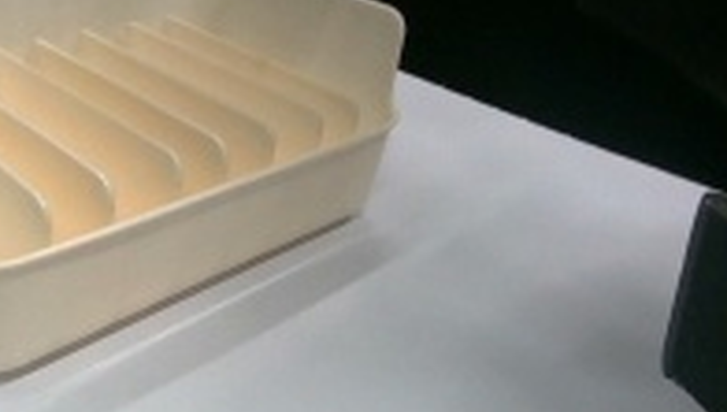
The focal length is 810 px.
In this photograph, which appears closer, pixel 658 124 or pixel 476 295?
pixel 476 295

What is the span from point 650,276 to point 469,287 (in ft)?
0.304

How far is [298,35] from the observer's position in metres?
0.393

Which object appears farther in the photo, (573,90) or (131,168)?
(573,90)

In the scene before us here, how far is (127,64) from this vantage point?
34.1 cm

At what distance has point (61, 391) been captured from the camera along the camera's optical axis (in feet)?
0.814

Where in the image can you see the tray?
[98,161]

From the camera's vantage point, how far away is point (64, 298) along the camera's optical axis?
24.2 cm

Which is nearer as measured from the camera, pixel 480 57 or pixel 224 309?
pixel 224 309

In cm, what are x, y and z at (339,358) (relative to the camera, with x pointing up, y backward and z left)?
(-5.4, -29.4, 1.0)

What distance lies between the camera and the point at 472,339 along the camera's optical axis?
1.055 ft

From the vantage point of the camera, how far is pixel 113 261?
252mm

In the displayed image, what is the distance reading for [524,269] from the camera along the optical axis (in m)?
0.376

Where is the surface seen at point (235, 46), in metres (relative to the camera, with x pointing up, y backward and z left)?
(0.076, -0.377, 0.061)

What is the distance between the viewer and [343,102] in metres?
0.347

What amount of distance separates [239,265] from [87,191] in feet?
0.301

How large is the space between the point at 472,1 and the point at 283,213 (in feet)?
1.836

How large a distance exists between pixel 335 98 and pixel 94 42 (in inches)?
4.50
